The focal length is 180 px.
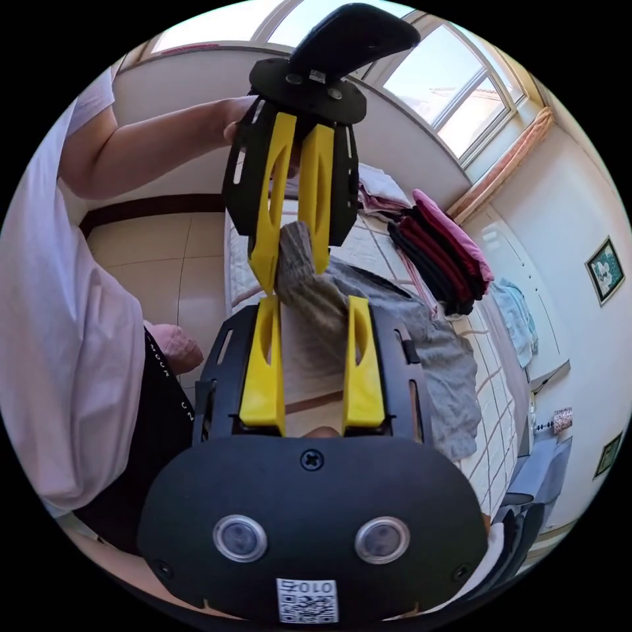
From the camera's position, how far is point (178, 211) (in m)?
1.007

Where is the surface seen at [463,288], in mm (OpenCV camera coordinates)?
(377, -91, 377)

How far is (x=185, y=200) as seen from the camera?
95.9cm

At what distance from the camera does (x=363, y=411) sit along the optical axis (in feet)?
0.207

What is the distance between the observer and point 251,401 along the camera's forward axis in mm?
66

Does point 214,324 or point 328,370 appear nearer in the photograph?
point 328,370

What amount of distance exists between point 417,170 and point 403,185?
18.5 centimetres

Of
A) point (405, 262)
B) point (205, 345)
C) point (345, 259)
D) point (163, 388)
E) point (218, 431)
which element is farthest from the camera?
point (205, 345)

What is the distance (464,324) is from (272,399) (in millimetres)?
740

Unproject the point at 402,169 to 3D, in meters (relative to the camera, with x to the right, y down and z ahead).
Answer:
(0.682, -1.213, 1.057)

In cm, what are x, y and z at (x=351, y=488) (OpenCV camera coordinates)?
(1.0, 4.6, 3.9)

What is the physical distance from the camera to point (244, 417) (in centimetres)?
6.1

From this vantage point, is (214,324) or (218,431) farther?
(214,324)

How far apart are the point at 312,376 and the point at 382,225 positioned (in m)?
0.581

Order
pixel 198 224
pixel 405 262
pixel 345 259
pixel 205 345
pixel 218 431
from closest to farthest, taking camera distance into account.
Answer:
pixel 218 431 → pixel 345 259 → pixel 405 262 → pixel 205 345 → pixel 198 224

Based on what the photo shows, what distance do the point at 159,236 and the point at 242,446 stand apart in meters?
1.474

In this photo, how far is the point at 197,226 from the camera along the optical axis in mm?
1030

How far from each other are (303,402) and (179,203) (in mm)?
1566

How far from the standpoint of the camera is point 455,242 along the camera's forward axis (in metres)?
0.370

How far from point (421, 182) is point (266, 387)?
1918 mm

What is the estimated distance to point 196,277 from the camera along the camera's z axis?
89.1 cm

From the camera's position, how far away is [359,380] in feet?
0.237

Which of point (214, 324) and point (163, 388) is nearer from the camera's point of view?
point (163, 388)
